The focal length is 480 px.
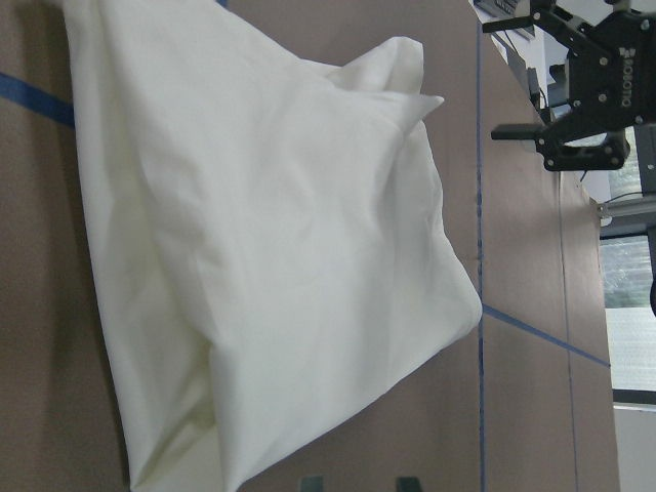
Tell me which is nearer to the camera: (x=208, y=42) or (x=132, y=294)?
(x=132, y=294)

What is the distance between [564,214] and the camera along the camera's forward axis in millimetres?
947

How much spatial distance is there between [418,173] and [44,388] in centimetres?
31.1

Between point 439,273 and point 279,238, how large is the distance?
0.207m

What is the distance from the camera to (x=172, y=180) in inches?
7.71

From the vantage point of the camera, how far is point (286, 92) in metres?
0.278

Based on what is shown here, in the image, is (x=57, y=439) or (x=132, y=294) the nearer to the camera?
(x=57, y=439)

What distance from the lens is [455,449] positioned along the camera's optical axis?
45.5 cm

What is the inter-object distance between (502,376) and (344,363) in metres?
0.349

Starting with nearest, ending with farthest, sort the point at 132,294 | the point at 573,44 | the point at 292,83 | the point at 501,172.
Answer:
the point at 132,294 → the point at 292,83 → the point at 573,44 → the point at 501,172

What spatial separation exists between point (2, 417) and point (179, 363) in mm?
70

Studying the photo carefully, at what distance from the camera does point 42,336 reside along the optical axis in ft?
0.609

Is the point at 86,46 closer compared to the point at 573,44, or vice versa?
the point at 86,46

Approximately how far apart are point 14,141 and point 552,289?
0.808 meters

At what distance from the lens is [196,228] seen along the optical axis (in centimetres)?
19.6

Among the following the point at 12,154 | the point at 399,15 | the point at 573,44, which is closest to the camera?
the point at 12,154

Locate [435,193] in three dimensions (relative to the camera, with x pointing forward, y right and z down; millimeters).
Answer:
(423, 95, -49)

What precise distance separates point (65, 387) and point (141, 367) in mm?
31

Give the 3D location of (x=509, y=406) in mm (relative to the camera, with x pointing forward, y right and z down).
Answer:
(583, 222, 193)

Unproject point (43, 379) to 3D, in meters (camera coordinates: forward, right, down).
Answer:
(0.184, -0.110, 0.051)

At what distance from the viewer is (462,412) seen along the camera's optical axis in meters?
0.476

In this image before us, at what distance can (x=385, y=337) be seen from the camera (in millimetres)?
359

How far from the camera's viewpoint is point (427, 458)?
0.410 m
